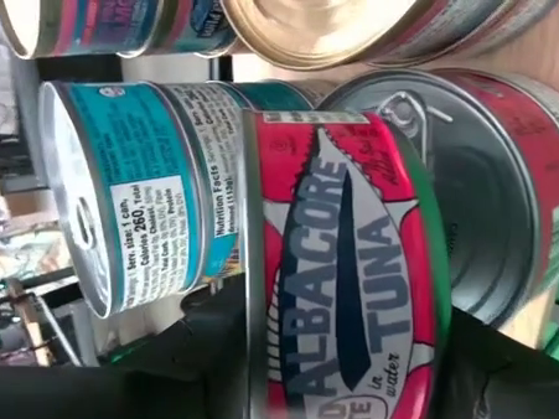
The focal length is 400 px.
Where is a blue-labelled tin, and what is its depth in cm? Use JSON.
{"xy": [125, 181], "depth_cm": 11.7}
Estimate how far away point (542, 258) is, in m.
0.100
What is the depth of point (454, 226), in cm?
10.5
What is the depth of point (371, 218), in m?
0.073
